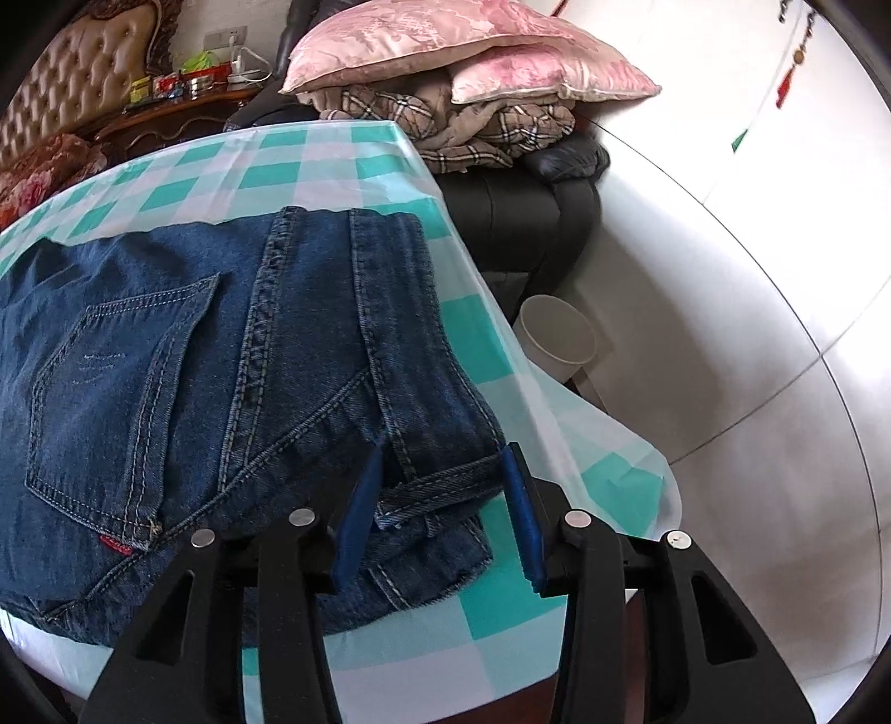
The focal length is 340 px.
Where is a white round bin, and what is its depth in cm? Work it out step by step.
Location: (557, 333)
Endpoints: (520, 307), (589, 363)
Apparent size = sqrt((589 - 520)**2 + (363 - 307)**2) = 89 px
Physical size ~ 21.5 cm
Distance from the camera = focal length * physical size / apparent size = 340 * 21.5 / 89 = 82.1 cm
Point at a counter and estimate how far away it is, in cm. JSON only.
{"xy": [356, 166], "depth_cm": 26.5}
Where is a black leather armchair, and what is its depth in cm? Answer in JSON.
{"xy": [517, 205], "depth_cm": 63.5}
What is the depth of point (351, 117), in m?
0.443
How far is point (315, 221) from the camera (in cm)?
15.9
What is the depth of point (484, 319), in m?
0.175
